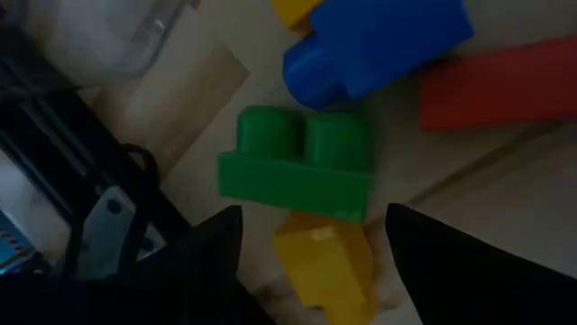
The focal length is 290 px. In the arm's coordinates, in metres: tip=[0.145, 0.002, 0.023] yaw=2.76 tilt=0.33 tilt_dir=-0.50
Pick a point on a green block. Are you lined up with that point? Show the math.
Green block: at (297, 162)
Spot straight below the gripper: (324, 204)
Error right in the picture ≈ -0.013 m
Error up in the picture ≈ 0.015 m
Picture right, in the arm's axes = (cos(yaw), sin(yaw)) = (cos(2.76), sin(2.76)) = (-0.928, 0.372)
Picture up, in the arm's axes = (-sin(yaw), cos(yaw)) = (-0.372, -0.928)
Move = error right × picture right + error up × picture up = -0.013 × (-0.928, 0.372) + 0.015 × (-0.372, -0.928) = (0.006, -0.019) m
Target = tip + move = (0.145, 0.002) + (0.006, -0.019) = (0.151, -0.017) m
Distance to move = √(0.006² + (-0.019)²) = 0.01992 m
Lined up (within 0.02 m)? 0.01992 < 0.02, so yes
